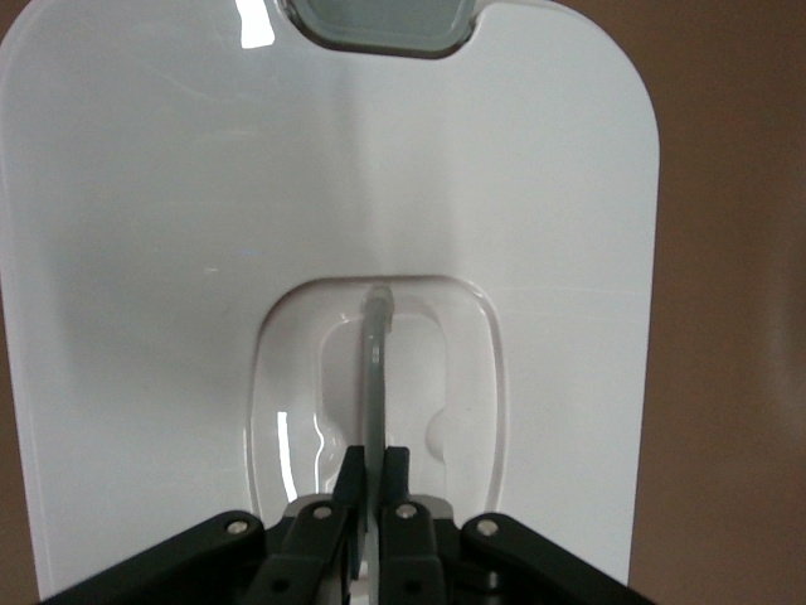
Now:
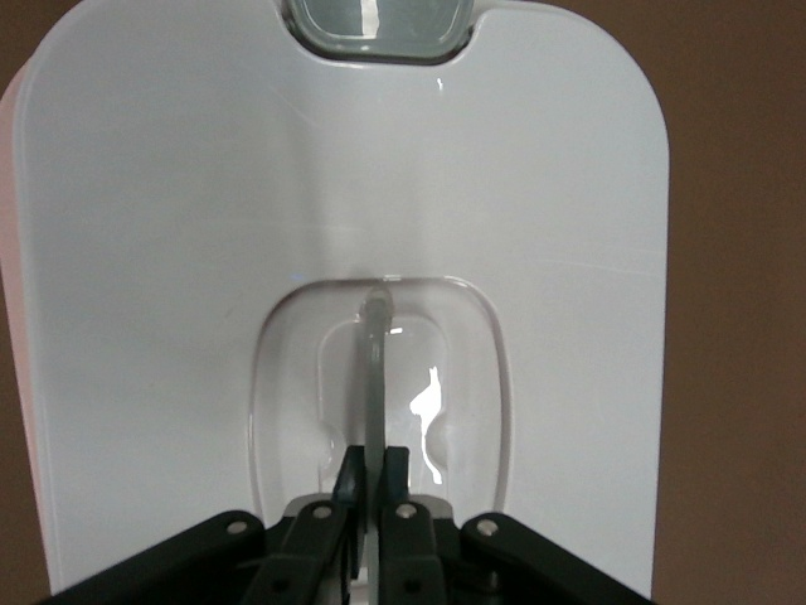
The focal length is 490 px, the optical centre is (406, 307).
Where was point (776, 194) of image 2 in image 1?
[694, 245]
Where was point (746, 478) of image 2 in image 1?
[658, 473]
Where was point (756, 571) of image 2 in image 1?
[663, 544]
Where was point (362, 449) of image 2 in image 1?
on the gripper
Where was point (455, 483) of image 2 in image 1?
hidden
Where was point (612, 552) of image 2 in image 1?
hidden
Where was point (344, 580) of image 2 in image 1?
on the gripper
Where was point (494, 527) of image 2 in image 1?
on the gripper
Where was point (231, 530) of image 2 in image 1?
on the gripper
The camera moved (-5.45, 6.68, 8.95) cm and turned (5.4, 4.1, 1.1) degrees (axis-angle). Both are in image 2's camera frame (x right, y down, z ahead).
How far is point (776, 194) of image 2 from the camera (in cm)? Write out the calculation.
Same point in image 1: (694, 245)
Lens distortion: small
With the camera's turn undone = (694, 245) rotated by (-5.4, -4.1, -1.1) degrees = (646, 288)
Parallax in x = 646 - 776 = -130 px
Pixels from centre = 646 - 406 = 240 px
Depth = (focal length × move right - pixels from centre × move ahead) / parallax = (490 × (-5.45) - 240 × 8.95) / (-130) = (-2670.5 - 2148) / (-130) = -4818.5 / (-130) = 37.1 cm
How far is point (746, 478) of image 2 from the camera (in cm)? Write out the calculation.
Same point in image 1: (658, 473)
Lens distortion: small
With the camera's turn undone = (658, 473) rotated by (-5.4, -4.1, -1.1) degrees = (627, 515)
Parallax in x = 627 - 746 = -119 px
Pixels from centre = 627 - 406 = 221 px
Depth = (focal length × move right - pixels from centre × move ahead) / parallax = (490 × (-5.45) - 221 × 8.95) / (-119) = (-2670.5 - 1977.95) / (-119) = -4648.45 / (-119) = 39.1 cm
